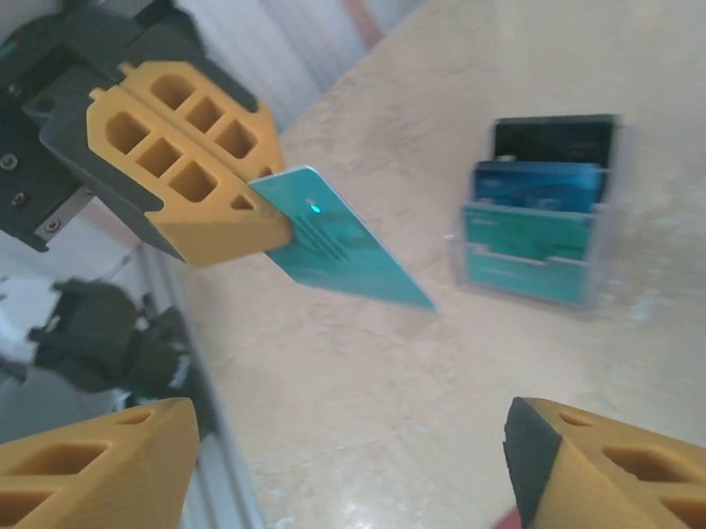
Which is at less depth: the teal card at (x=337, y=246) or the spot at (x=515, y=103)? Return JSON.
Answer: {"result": "teal card at (x=337, y=246)"}
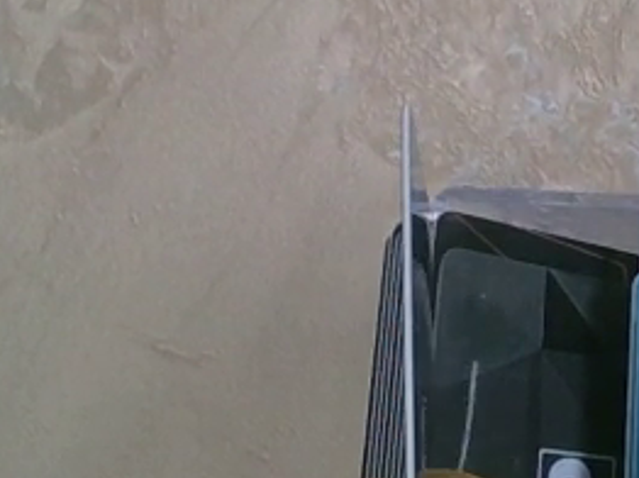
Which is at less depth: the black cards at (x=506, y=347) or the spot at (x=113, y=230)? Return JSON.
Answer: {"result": "black cards at (x=506, y=347)"}
